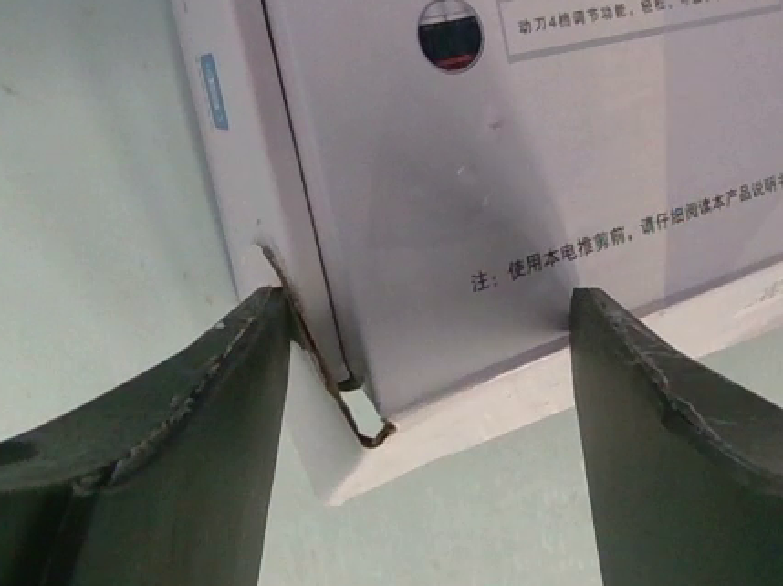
Right now, the white cardboard box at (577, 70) is 52 millimeters from the gripper tips.
